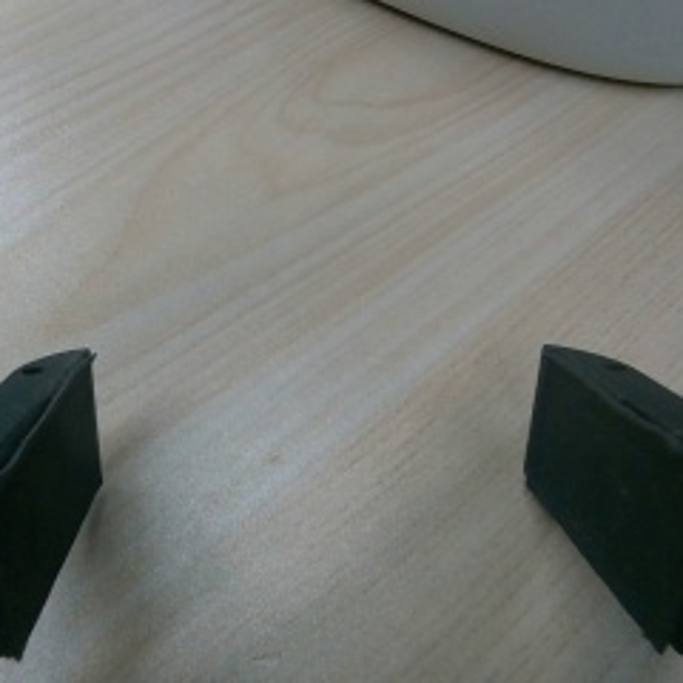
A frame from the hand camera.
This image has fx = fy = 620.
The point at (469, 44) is 0.0 cm above the tabletop.
